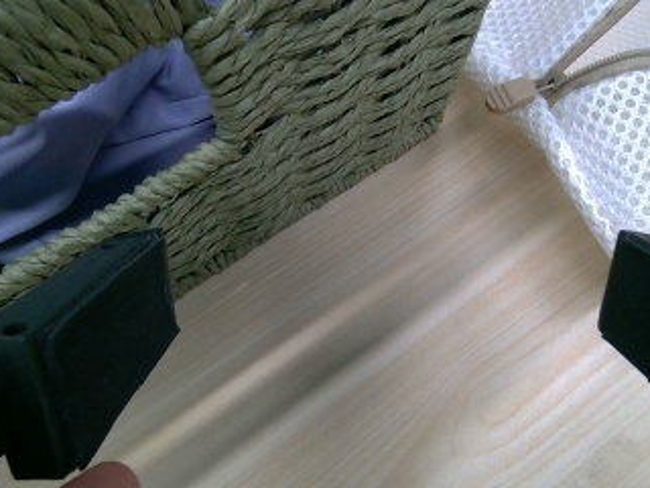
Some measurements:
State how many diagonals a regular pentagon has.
A regular pentagon has five diagonals.

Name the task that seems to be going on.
possibly moving laundry between containers

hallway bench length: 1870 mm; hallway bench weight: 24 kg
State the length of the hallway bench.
1870 mm

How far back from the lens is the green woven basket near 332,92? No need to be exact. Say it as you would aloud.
Twelve centimetres.

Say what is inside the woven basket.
a purple cloth

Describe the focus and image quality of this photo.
The picture is slightly soft and grainy, but the main objects are still easy to make out.

